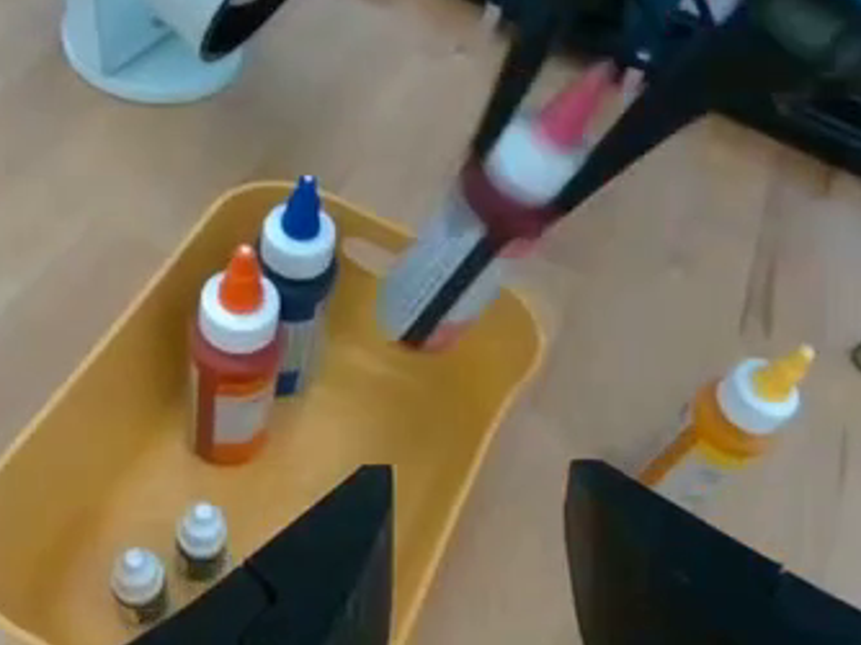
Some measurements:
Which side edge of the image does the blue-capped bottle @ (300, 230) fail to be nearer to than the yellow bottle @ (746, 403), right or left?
right
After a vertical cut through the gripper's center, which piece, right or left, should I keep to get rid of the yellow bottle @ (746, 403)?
left
